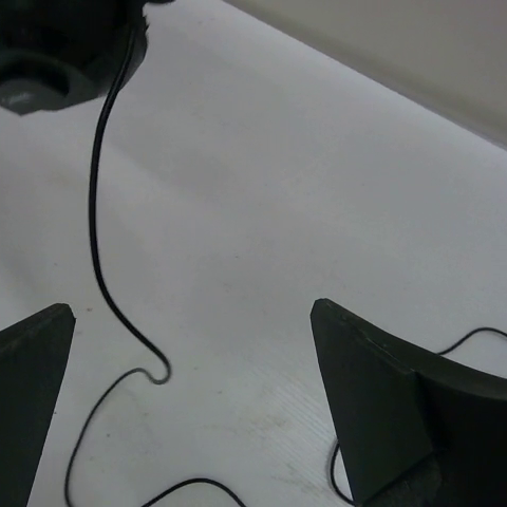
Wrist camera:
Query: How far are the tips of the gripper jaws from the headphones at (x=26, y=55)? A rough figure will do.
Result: 0.12 m.
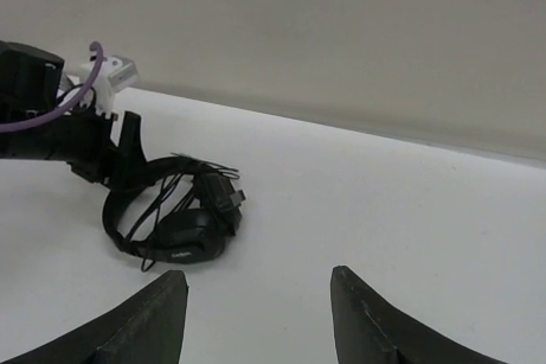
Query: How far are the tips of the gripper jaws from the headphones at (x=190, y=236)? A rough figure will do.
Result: 0.41 m.
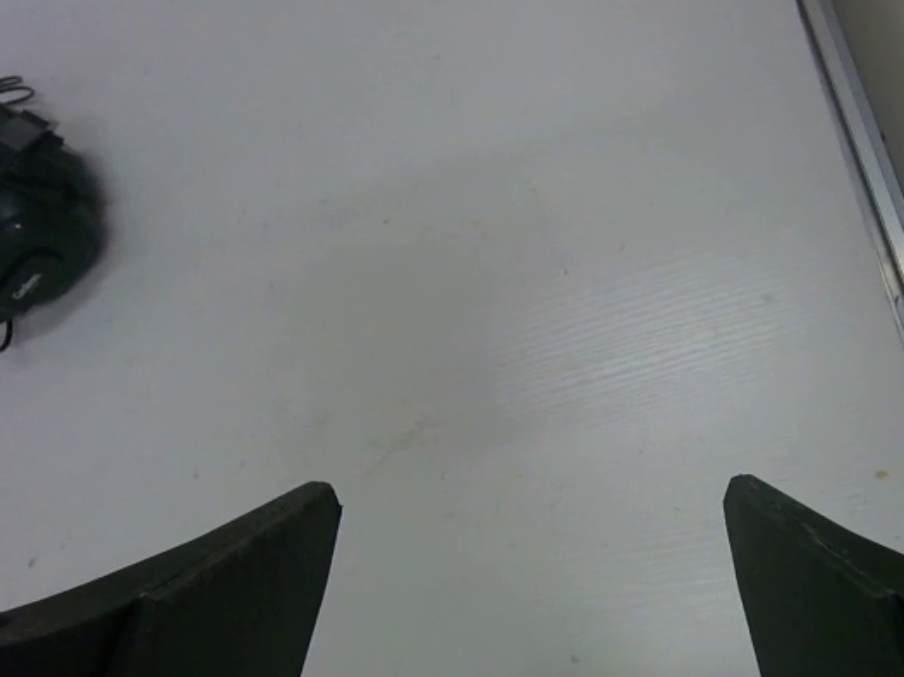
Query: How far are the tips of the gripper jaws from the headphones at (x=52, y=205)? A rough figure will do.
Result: 0.44 m.
